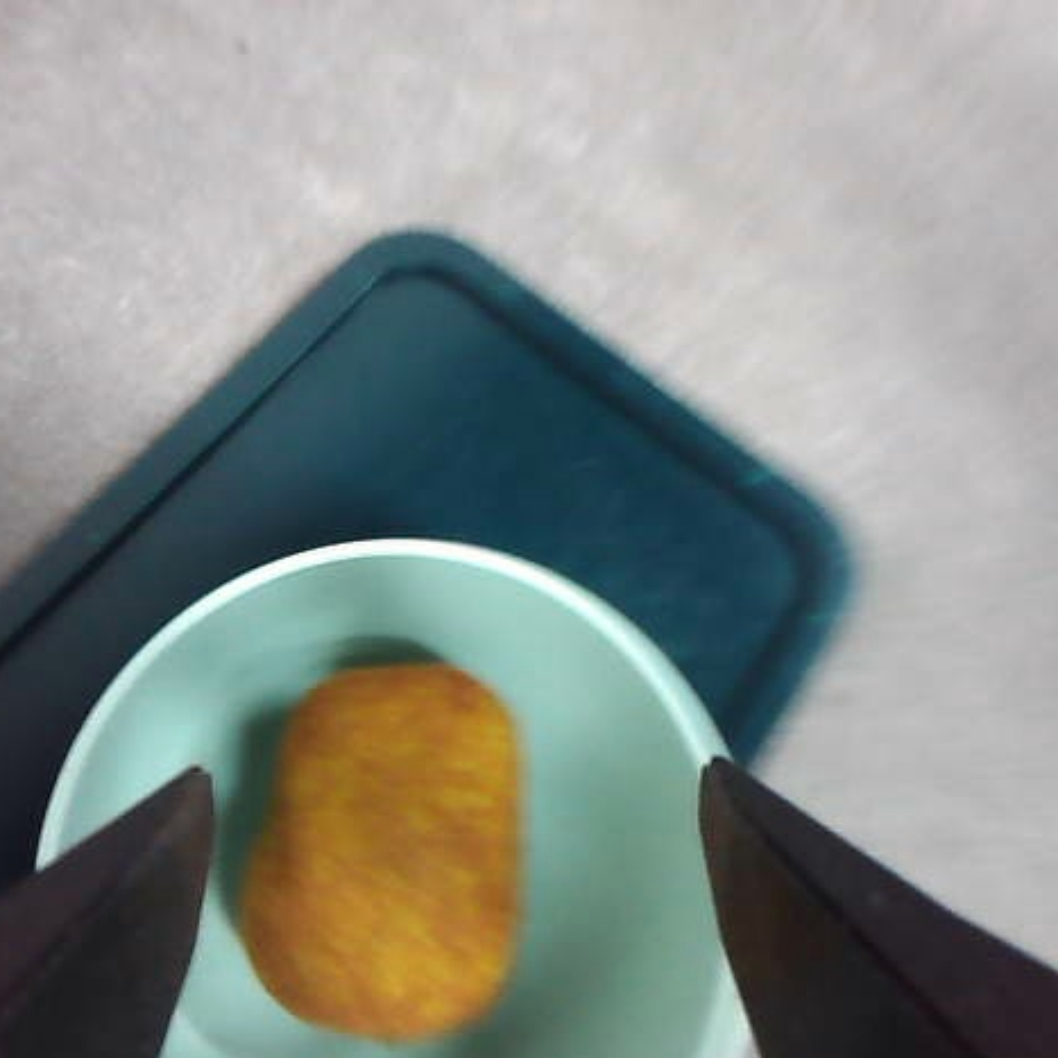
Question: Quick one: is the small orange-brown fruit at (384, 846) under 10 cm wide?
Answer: Yes.

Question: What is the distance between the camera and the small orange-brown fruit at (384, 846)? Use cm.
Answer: Estimated at 18.9 cm.

